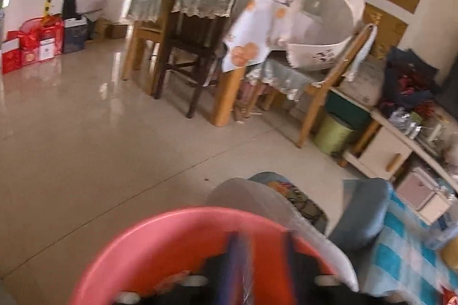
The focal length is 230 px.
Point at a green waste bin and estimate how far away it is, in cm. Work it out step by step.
Position in the image: (332, 136)
Opposite edges: (319, 128), (345, 143)
Span in the image = √((345 - 319)² + (143 - 128)²) = 30 px
Real span ≈ 20.2 cm
Distance = focal length × real span / span in the image = 230 × 20.2 / 30 = 154.9 cm
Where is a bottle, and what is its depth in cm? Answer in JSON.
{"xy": [444, 223], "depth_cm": 33.8}
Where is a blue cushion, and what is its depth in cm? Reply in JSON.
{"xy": [360, 222], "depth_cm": 35.3}
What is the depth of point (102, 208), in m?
0.667
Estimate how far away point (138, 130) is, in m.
1.026
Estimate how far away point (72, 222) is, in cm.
57.5
